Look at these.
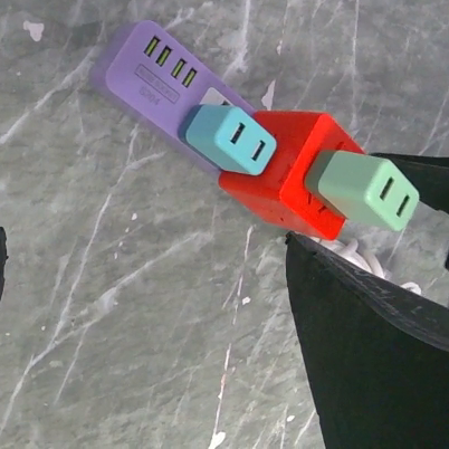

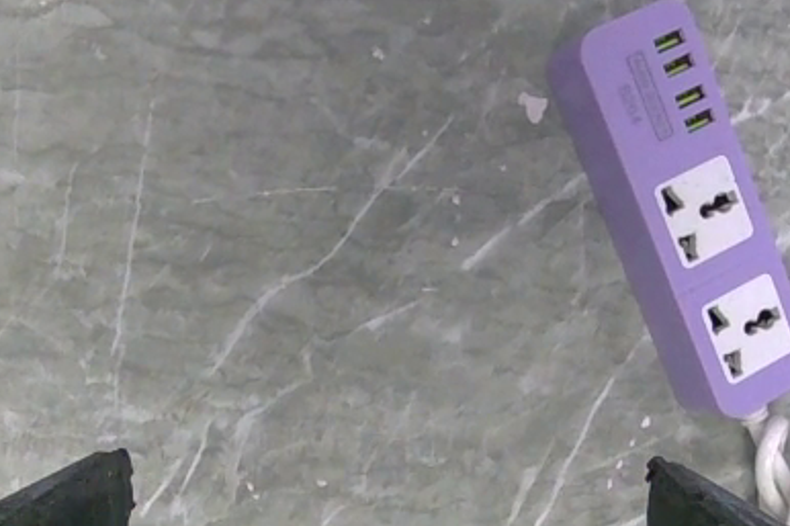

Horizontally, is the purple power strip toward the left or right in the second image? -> right
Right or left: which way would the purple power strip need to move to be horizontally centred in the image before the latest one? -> right
